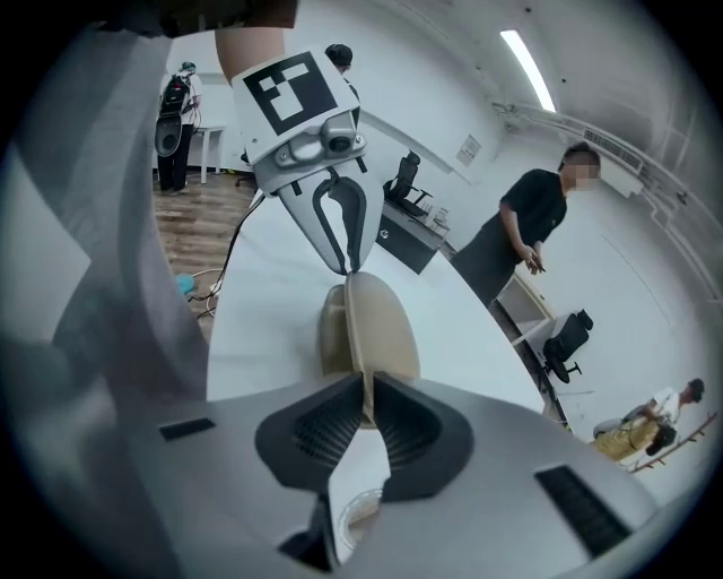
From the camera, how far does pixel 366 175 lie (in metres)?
0.140

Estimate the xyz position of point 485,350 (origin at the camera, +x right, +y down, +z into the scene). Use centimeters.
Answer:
(26.8, 14.1, 32.9)

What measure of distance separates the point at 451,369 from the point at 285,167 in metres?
0.343

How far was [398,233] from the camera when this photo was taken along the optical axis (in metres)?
0.391

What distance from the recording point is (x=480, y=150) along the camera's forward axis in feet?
8.527

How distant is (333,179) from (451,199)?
4.363 meters

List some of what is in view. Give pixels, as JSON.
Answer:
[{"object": "case", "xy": [369, 322]}]

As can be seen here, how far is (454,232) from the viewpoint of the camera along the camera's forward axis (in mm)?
3732

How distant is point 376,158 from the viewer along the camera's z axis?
261.2 centimetres

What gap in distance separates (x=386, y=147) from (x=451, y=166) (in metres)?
1.434

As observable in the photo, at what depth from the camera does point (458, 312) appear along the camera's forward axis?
38.2cm

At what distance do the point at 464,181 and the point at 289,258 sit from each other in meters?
4.399

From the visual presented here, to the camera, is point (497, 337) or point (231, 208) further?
point (231, 208)

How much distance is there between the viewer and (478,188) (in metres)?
3.114

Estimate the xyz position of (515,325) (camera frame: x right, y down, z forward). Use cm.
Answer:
(267.4, 67.6, 245.7)

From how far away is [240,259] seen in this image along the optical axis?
22.1 centimetres

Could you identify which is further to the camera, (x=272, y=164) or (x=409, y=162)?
(x=409, y=162)

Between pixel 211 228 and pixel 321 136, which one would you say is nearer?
pixel 321 136
